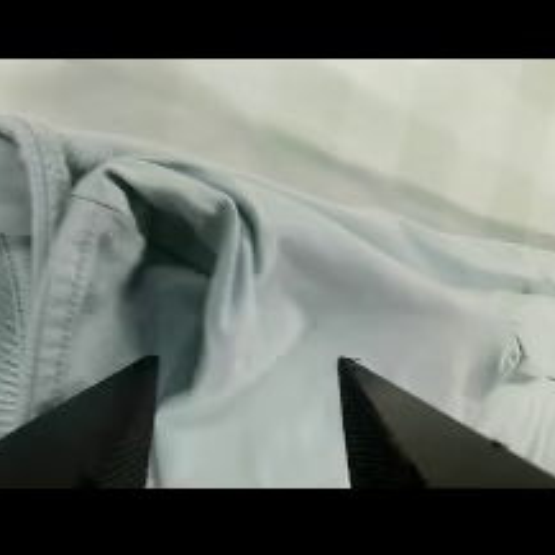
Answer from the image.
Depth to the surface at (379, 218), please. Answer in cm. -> 28.4 centimetres
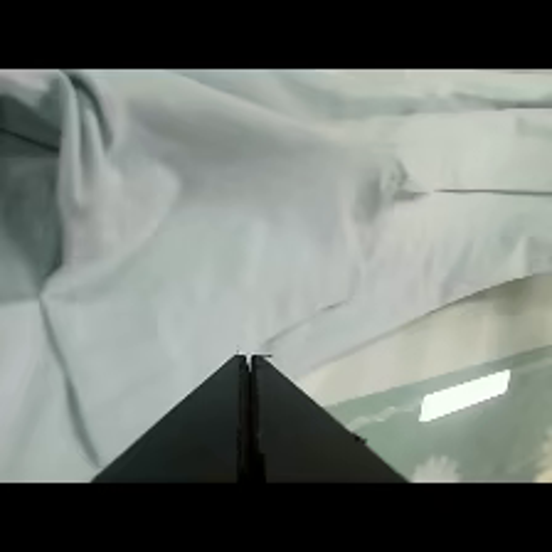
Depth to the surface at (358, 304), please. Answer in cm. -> 36.4 centimetres
